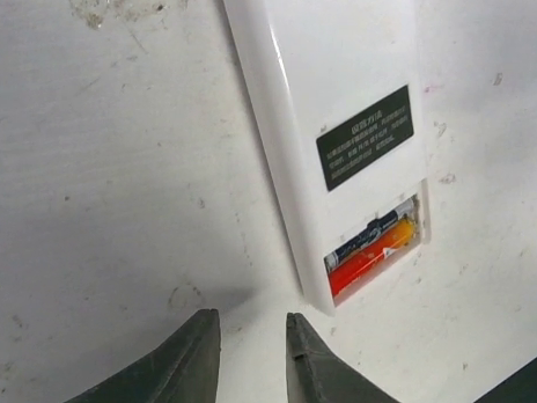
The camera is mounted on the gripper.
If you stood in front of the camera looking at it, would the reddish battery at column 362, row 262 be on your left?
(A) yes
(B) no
(A) yes
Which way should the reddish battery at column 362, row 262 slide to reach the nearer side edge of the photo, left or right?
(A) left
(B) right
(B) right
